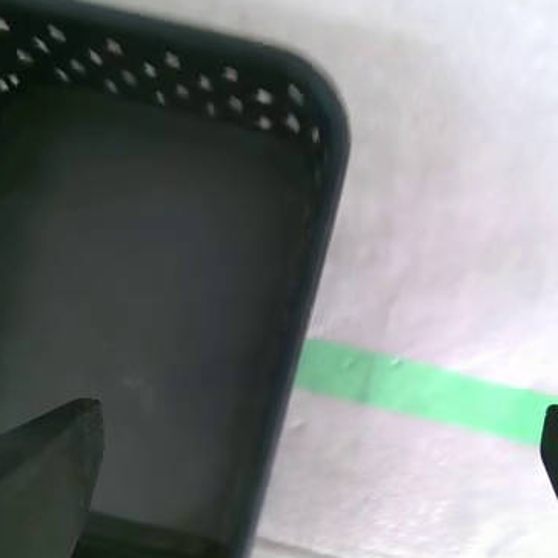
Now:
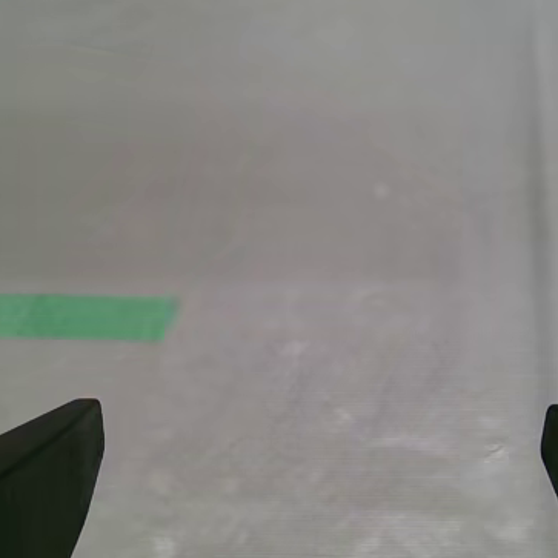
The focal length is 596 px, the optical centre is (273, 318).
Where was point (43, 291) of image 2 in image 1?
[536, 388]
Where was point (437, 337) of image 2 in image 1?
out of view
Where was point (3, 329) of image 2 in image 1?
[482, 423]
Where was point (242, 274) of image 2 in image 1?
out of view
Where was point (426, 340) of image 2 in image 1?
out of view
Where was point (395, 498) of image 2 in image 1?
out of view
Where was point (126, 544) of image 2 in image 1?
out of view
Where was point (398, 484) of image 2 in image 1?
out of view
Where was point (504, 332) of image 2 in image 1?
out of view
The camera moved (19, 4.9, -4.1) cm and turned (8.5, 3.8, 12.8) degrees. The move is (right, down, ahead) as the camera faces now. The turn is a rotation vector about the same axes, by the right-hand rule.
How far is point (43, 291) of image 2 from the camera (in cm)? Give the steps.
Same point in image 1: (536, 388)
Lens distortion: small
Corrected for the turn = (536, 388) rotated by (-8.5, -3.8, -12.8) degrees = (514, 420)
Parallax in x = 514 - 43 = 471 px
Pixels from centre = 514 - 273 = 241 px
Depth = (focal length * move right - pixels from centre * move ahead) / parallax = (596 * 19 - 241 * (-4.1)) / 471 = (11324 - (-988.1)) / 471 = 12312.1 / 471 = 26.1 cm
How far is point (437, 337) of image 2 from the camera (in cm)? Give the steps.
Same point in image 1: out of view, so can't triangulate
Estimated depth: about 26.4 cm
